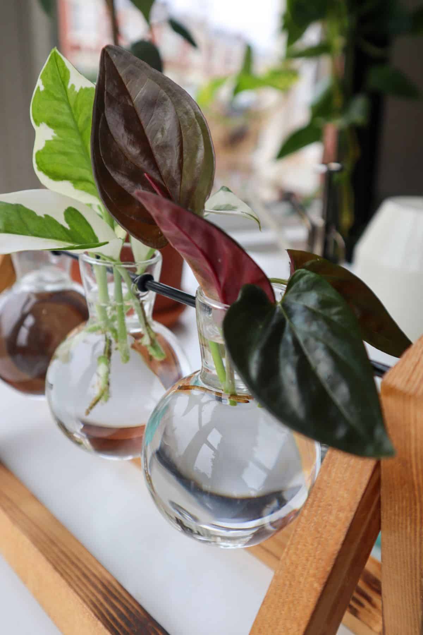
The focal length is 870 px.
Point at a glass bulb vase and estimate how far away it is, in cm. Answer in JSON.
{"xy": [224, 451], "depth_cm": 30.7}
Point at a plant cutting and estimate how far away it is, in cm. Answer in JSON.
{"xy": [218, 265], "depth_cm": 27.6}
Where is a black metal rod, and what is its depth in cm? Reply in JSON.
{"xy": [188, 300], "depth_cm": 34.5}
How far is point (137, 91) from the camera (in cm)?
29.2
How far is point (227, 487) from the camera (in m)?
0.31
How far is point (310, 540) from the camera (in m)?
0.29
